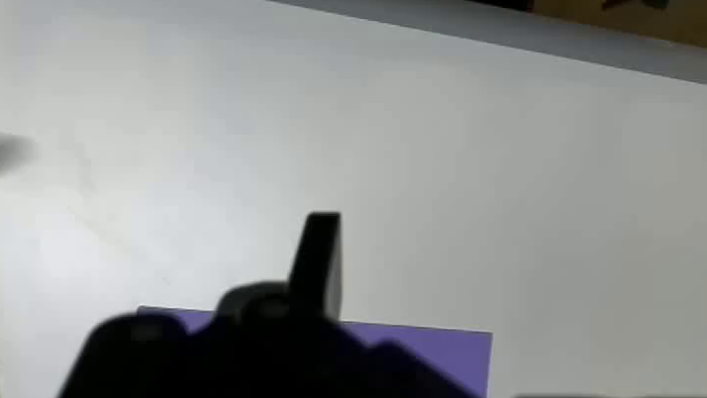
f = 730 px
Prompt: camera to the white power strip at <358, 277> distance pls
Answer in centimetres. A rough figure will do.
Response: No white power strip visible

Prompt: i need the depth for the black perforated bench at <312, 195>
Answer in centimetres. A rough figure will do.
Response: Can't see any black perforated bench

